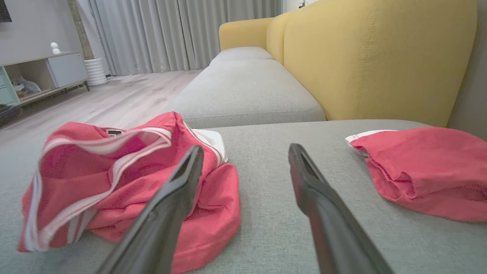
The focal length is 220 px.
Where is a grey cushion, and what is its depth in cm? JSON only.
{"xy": [243, 93], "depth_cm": 76.3}
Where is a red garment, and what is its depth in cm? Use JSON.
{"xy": [441, 172], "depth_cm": 21.6}
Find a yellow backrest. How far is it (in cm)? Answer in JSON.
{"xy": [379, 40], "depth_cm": 51.5}
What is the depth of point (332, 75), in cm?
69.9
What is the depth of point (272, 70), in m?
1.121
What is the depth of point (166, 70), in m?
3.698
